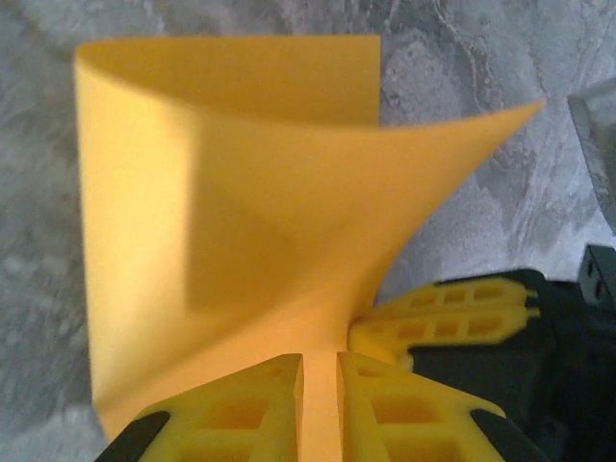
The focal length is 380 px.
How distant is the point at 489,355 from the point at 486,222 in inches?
4.92

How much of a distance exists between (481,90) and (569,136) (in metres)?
0.149

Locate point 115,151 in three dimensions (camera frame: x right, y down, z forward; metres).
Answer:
(-0.037, -0.015, 0.070)

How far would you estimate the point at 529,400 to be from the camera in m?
0.098

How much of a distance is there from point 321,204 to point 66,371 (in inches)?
2.89

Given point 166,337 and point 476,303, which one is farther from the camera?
point 476,303

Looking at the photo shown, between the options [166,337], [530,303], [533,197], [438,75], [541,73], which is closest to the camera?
[166,337]

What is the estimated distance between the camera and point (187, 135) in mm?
77

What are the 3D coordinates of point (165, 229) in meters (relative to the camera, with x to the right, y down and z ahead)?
(-0.032, 0.000, 0.081)

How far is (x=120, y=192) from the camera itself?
0.073 metres

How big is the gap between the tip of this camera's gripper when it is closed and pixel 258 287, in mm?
28

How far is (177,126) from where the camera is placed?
2.95 inches

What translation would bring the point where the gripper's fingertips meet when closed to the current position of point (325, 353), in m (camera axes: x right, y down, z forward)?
(0.004, 0.010, 0.047)

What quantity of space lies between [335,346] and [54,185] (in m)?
0.107

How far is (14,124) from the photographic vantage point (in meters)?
0.062

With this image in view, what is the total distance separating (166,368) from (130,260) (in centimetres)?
3.2

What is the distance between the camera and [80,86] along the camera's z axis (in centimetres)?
6.5

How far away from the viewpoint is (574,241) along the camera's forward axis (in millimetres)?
379

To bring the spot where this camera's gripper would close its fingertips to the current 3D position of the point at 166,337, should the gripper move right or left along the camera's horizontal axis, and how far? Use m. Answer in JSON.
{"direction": "left", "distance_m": 0.036}

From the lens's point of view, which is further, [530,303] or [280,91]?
[530,303]

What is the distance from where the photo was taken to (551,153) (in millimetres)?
250

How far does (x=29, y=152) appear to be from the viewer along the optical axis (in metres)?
0.064

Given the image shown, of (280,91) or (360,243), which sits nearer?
(280,91)

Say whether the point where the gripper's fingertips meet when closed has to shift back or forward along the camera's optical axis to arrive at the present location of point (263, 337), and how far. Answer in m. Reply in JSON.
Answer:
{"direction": "forward", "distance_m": 0.022}

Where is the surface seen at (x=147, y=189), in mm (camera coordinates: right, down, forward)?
(-33, -9, 76)

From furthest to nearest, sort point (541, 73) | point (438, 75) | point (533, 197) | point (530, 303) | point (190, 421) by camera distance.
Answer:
point (533, 197) > point (541, 73) > point (438, 75) > point (530, 303) > point (190, 421)

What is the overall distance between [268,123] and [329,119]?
0.081 ft
